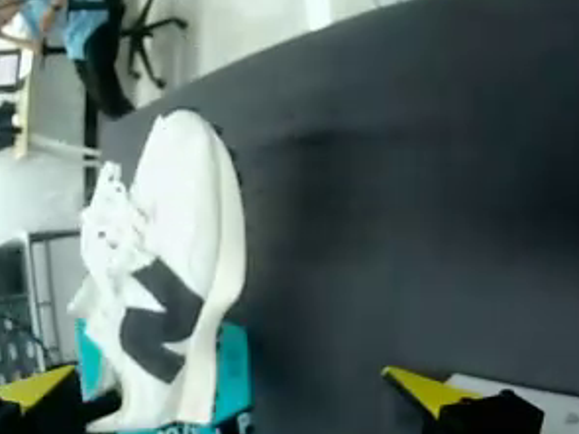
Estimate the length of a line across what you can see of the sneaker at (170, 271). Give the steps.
Real size ≈ 12.2 cm
Edge pixels: (89, 271), (244, 271)
Size in the image = 244 − 89 = 155 px
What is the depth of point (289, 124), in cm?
50.5
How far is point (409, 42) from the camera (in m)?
0.360
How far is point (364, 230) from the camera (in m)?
0.426
